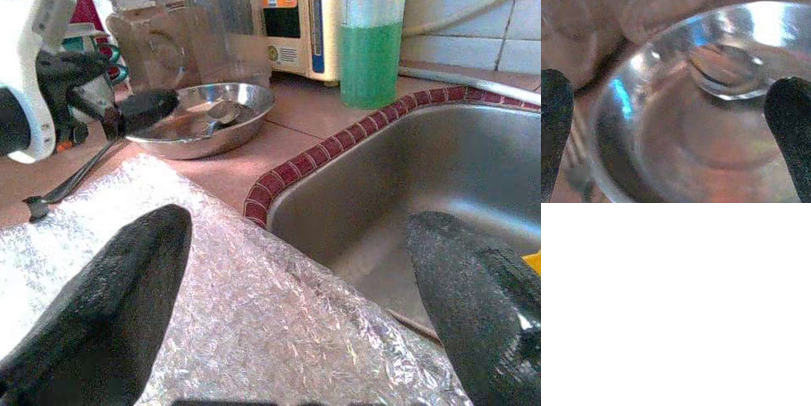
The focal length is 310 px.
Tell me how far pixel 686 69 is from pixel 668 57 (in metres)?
0.01

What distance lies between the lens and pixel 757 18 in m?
0.20

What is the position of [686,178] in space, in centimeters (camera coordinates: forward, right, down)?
(16.5, 0.5, 3.9)

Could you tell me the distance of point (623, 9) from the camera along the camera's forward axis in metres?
0.26

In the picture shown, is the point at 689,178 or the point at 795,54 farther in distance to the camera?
the point at 795,54

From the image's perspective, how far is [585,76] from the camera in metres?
0.25

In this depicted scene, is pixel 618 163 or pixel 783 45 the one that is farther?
pixel 783 45

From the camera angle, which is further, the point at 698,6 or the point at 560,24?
the point at 698,6

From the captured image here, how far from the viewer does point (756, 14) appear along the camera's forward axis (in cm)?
19.9

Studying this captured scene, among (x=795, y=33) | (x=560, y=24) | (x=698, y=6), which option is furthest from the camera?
(x=698, y=6)

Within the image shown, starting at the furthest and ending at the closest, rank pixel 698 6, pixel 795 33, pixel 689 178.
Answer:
pixel 698 6 > pixel 795 33 > pixel 689 178

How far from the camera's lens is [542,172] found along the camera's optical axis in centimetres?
7.4

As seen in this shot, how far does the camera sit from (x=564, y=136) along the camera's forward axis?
3.53 inches

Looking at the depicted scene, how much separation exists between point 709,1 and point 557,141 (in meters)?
0.22

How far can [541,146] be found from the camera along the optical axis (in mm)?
73

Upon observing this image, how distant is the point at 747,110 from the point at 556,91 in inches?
4.98

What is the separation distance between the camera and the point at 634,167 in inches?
6.82

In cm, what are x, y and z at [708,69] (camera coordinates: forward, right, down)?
(20.1, 2.1, -2.1)

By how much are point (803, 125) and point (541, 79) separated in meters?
0.07

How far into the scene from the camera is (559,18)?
0.711ft

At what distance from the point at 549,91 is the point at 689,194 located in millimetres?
99

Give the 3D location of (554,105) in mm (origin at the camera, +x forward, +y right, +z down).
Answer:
(79, -32, 1)
